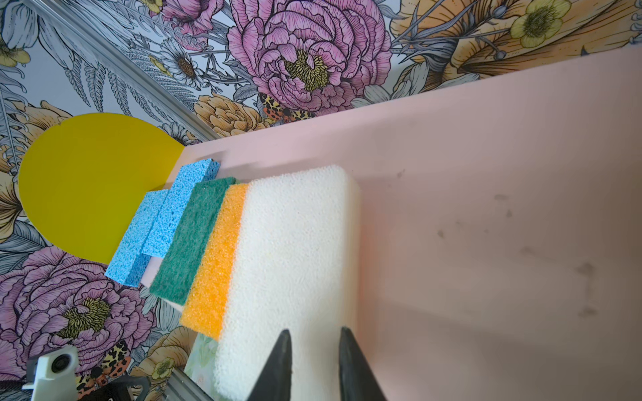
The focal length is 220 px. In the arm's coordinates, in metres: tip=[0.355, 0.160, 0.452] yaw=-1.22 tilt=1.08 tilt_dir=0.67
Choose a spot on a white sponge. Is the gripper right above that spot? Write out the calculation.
White sponge: pixel (293, 286)
Where the gripper would land: (328, 342)
Gap right in the image: about -0.018 m
Gap up in the image: about 0.026 m
Image right, in the arm's axes = (cos(yaw), sin(yaw)) = (cos(-1.22), sin(-1.22)) = (0.344, -0.939)
Image up, in the arm's axes = (-sin(yaw), cos(yaw)) = (0.939, 0.344)
Move = gap right * image right + gap up * image up = -0.018 * (0.344, -0.939) + 0.026 * (0.939, 0.344) = (0.018, 0.026) m
New position = tip + move = (0.355, 0.160) + (0.018, 0.026) = (0.373, 0.186) m
Length of the move = sqrt(0.018^2 + 0.026^2) = 0.032 m
Lined up (within 0.02 m)? 0.032 >= 0.02, so no
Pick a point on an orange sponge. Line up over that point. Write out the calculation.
Orange sponge: pixel (204, 312)
Where the gripper would land: (328, 342)
Gap right in the image: about -0.106 m
Gap up in the image: about 0.021 m
Image right, in the arm's axes = (cos(yaw), sin(yaw)) = (cos(-1.22), sin(-1.22)) = (0.344, -0.939)
Image up, in the arm's axes = (-sin(yaw), cos(yaw)) = (0.939, 0.344)
Move = gap right * image right + gap up * image up = -0.106 * (0.344, -0.939) + 0.021 * (0.939, 0.344) = (-0.017, 0.107) m
New position = tip + move = (0.355, 0.160) + (-0.017, 0.107) = (0.338, 0.267) m
Length of the move = sqrt((-0.017)^2 + 0.107^2) = 0.108 m
Already lined up (within 0.02 m)? 0.108 >= 0.02, so no
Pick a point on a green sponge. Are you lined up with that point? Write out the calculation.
Green sponge: pixel (170, 287)
Where the gripper would land: (328, 342)
Gap right in the image: about -0.163 m
Gap up in the image: about 0.045 m
Image right, in the arm's axes = (cos(yaw), sin(yaw)) = (cos(-1.22), sin(-1.22)) = (0.344, -0.939)
Image up, in the arm's axes = (-sin(yaw), cos(yaw)) = (0.939, 0.344)
Move = gap right * image right + gap up * image up = -0.163 * (0.344, -0.939) + 0.045 * (0.939, 0.344) = (-0.014, 0.169) m
New position = tip + move = (0.355, 0.160) + (-0.014, 0.169) = (0.341, 0.329) m
Length of the move = sqrt((-0.014)^2 + 0.169^2) = 0.170 m
Lined up (within 0.02 m)? 0.170 >= 0.02, so no
